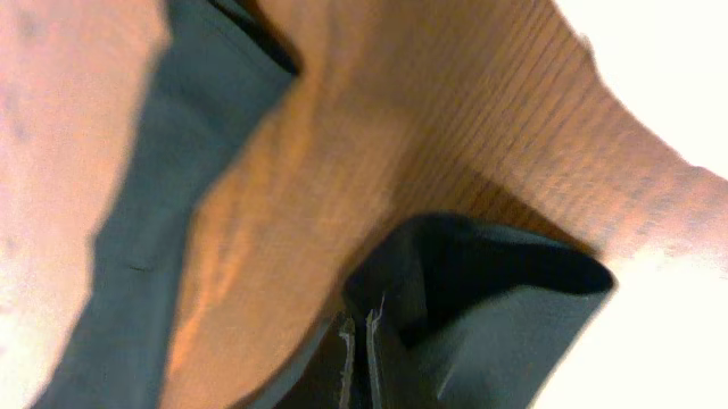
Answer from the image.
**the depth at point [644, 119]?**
approximately 12.0 cm

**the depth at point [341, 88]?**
approximately 17.3 cm

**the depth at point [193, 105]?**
approximately 21.9 cm

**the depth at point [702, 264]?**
approximately 12.3 cm

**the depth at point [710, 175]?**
approximately 11.8 cm

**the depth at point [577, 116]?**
approximately 13.2 cm

